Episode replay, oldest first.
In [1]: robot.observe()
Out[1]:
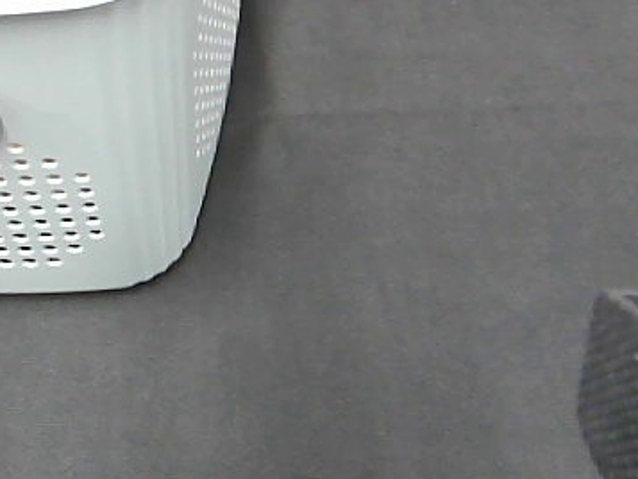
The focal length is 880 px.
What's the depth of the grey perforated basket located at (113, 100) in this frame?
11.3 inches
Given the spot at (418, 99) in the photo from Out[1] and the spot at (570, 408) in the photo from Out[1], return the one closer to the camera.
the spot at (570, 408) in the photo from Out[1]
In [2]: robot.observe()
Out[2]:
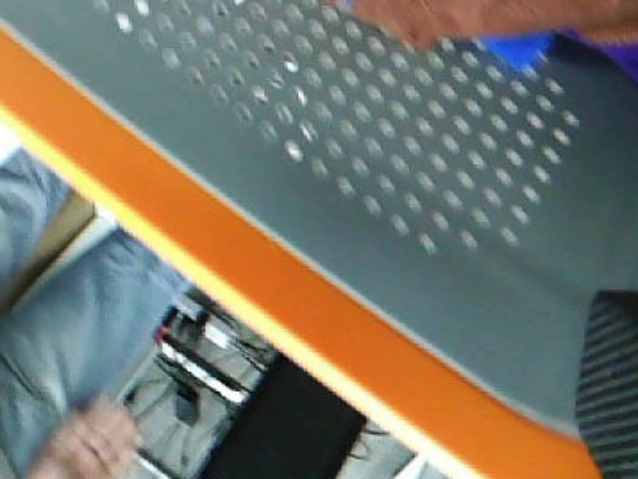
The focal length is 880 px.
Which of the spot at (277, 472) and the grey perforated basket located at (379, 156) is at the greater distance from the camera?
the spot at (277, 472)
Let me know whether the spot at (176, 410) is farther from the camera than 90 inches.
yes
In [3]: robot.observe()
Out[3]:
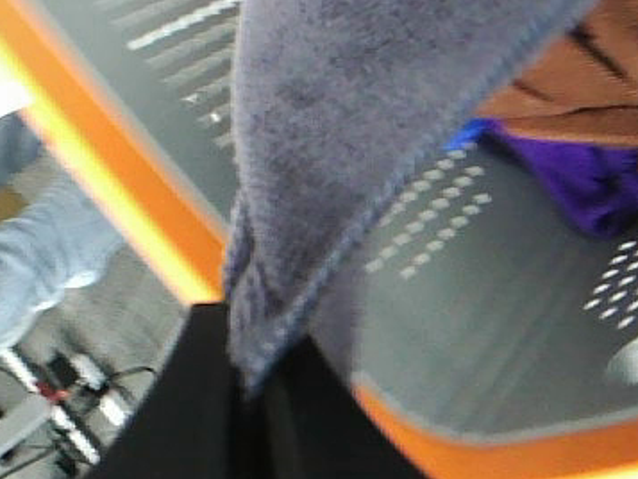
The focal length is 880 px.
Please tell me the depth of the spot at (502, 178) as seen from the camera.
15.7 inches
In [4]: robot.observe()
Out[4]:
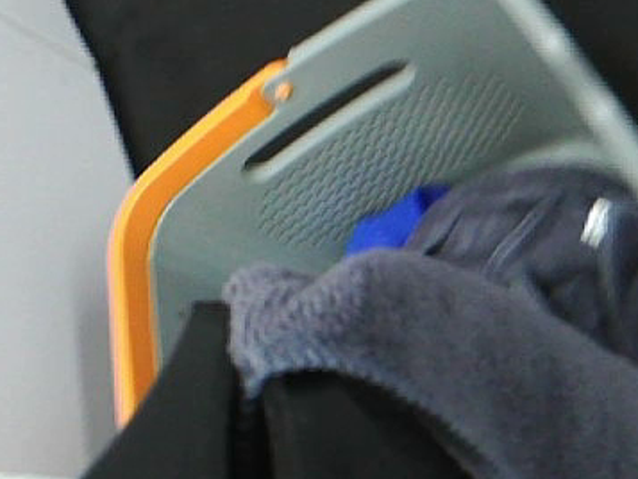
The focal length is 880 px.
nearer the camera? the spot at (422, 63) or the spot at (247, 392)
the spot at (247, 392)
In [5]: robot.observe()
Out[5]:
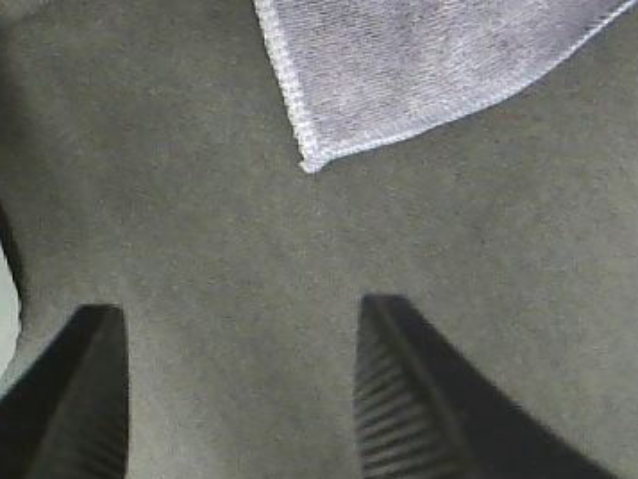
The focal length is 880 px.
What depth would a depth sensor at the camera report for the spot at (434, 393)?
3.7 inches
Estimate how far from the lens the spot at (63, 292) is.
12.8 inches
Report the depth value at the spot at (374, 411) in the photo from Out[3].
11.7 inches
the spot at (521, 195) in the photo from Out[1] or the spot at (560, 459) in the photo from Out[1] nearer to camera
the spot at (560, 459) in the photo from Out[1]
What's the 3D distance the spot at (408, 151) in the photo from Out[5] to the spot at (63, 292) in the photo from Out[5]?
5.4 inches
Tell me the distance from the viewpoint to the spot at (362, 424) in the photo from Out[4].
3.5 inches
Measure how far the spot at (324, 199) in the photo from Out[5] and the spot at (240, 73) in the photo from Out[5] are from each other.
2.0 inches
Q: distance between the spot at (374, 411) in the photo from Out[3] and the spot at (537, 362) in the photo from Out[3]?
2.6 inches
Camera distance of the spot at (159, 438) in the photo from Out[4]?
3.3 inches
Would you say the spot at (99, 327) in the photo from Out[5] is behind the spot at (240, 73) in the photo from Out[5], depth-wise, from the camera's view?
no
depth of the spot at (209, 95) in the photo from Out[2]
11.6 inches
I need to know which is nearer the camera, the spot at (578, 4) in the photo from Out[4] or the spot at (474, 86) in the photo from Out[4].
the spot at (474, 86) in the photo from Out[4]
